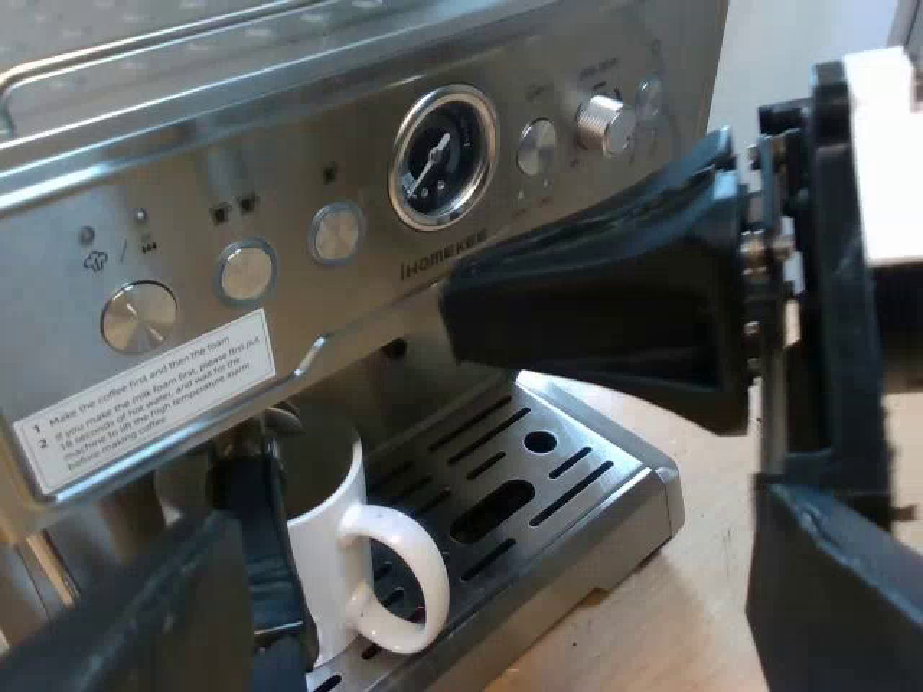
How far does the white instruction label extend at its longest? Tell me briefly. Answer: 6.8cm or so.
Which is the more faraway one, the knob at 603,121 or the steel espresso machine? Tell me briefly. Answer: The knob, I'd say.
Could you estimate how far the gauge is from the camera? Tell me briefly. Answer: Around 27.2cm.
